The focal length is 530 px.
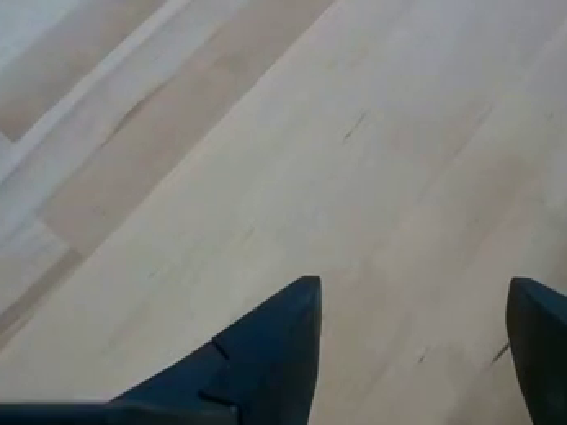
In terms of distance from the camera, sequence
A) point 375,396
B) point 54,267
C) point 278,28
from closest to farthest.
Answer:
point 375,396
point 54,267
point 278,28

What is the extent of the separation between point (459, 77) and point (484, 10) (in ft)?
0.198

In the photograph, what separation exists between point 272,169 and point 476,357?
0.179 metres

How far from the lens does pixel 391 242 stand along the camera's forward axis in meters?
0.337

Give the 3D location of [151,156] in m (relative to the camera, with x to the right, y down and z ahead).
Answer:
(-0.086, -0.038, 0.373)

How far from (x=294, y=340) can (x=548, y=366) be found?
0.136 ft

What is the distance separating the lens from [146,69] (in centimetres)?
39.1

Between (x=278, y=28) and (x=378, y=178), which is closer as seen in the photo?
(x=378, y=178)

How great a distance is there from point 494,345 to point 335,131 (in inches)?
6.88

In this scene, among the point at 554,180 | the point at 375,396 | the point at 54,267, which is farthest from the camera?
the point at 54,267

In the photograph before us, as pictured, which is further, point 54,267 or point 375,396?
point 54,267

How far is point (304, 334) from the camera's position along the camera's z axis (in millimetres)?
89

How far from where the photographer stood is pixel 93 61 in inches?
15.63

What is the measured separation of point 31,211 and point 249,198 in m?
0.141

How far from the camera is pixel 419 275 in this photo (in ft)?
1.081

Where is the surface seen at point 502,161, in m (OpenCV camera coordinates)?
(0.149, -0.035, 0.343)

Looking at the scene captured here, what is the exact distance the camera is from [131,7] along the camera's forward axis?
16.00 inches

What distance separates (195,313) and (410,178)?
0.163 m

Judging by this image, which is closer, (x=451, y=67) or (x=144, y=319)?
(x=144, y=319)

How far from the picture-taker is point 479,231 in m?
0.332

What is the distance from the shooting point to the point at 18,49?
40.6cm

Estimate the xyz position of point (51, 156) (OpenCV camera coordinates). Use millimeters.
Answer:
(-152, -38, 381)

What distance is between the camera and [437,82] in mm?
364
